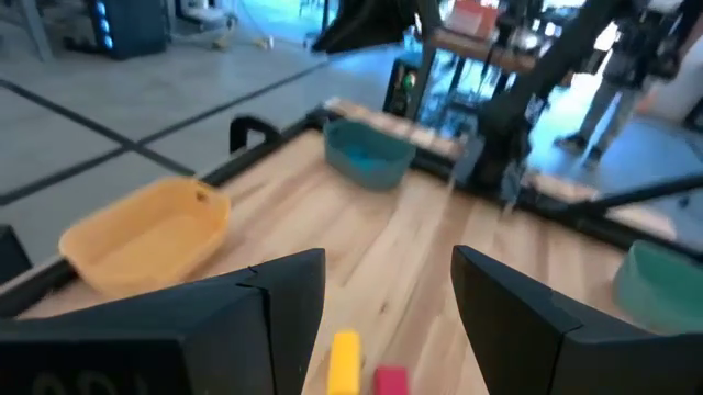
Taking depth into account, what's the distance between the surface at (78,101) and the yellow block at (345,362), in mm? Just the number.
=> 2757
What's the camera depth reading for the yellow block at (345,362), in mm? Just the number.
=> 330
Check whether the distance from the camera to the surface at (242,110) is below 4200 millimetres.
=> Yes
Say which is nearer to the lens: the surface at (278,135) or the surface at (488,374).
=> surface at (488,374)
